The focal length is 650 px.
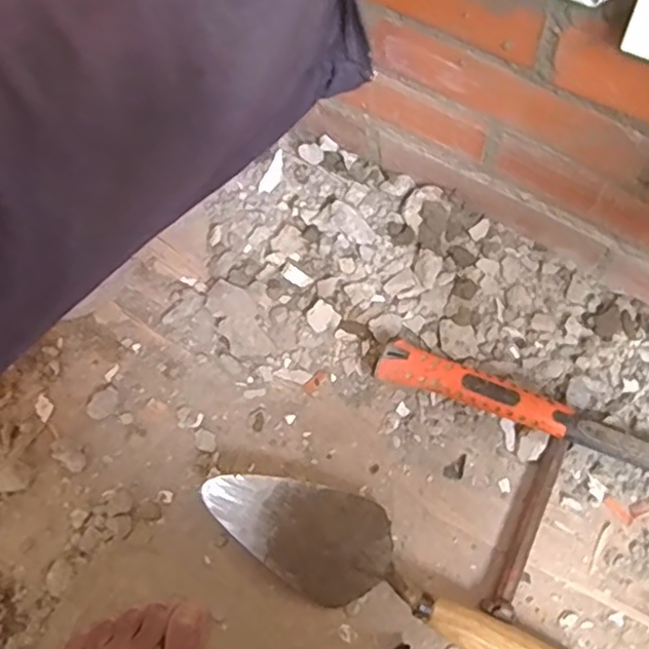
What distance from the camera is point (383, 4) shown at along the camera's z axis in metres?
0.474

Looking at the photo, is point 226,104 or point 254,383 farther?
point 254,383

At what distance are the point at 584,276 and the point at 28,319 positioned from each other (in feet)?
1.677

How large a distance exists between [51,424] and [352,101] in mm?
396

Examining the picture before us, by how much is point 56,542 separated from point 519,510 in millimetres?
381

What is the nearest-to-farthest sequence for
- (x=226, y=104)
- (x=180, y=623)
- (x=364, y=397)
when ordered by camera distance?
(x=226, y=104)
(x=180, y=623)
(x=364, y=397)

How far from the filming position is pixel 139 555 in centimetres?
55.4

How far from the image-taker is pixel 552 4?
1.235 ft

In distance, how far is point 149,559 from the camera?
55.2 cm

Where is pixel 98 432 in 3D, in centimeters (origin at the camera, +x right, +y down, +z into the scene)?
(-19.6, 9.5, 59.7)

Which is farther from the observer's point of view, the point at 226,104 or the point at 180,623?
the point at 180,623

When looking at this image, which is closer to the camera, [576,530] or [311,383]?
[576,530]

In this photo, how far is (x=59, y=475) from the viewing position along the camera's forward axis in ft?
1.922

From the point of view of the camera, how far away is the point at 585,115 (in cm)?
43.4

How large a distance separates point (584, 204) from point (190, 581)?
44.5cm

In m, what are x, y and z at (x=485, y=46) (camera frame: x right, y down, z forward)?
(0.110, -0.189, 0.436)

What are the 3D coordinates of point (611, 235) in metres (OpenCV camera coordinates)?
(0.244, -0.076, 0.533)

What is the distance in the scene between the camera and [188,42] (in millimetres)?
218

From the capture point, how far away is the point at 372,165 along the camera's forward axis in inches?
25.63

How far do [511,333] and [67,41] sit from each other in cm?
45.4

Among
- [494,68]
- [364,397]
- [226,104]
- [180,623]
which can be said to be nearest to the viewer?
[226,104]

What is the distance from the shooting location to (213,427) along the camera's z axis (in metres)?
0.588

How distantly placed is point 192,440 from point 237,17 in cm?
42.5
